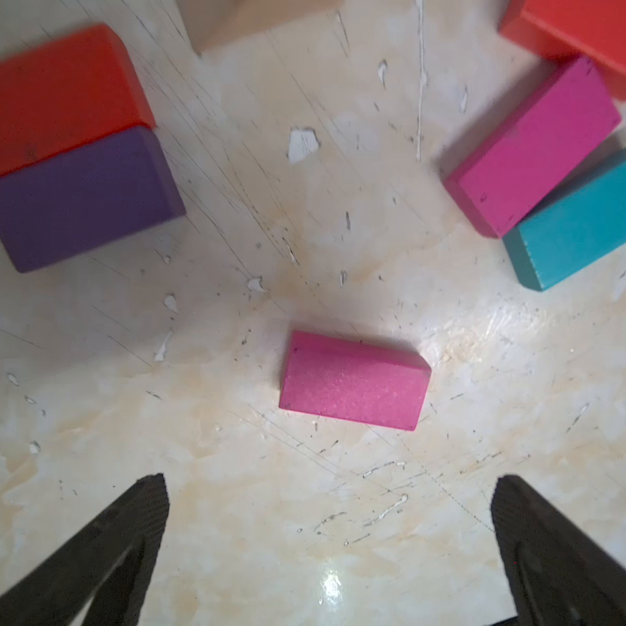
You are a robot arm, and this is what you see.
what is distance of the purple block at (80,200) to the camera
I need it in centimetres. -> Roughly 12.1 cm.
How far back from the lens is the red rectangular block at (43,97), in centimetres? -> That's 11.5 cm.
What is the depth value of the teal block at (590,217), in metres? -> It's roughly 0.139 m from the lens.
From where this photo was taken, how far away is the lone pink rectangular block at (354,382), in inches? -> 5.7 in.
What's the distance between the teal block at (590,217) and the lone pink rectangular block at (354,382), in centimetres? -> Around 11.2 cm.
